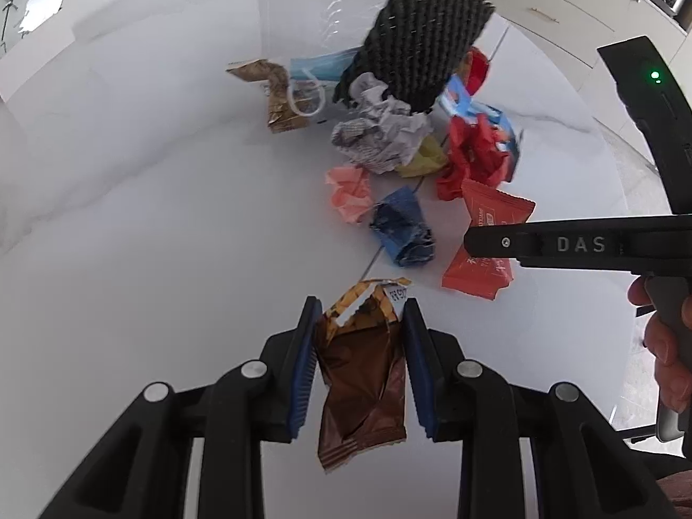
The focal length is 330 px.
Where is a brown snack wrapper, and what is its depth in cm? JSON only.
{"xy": [358, 335], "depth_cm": 10.4}
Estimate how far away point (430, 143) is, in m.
0.213
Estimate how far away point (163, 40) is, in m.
0.327
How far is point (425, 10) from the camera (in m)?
0.168
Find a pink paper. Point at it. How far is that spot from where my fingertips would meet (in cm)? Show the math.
Where the fingertips would meet: at (357, 318), depth ≈ 13.1 cm
Pink paper: at (352, 200), depth ≈ 20.2 cm
Forward = object depth - fingertip depth = 20.2 - 13.1 = 7.1 cm
Right of the fingertips ≈ -0.3 cm
Down from the fingertips ≈ -5.5 cm
Total distance = √(forward² + right² + down²) = √(7.1² + (-0.3)² + (-5.5)²) = 9.0 cm
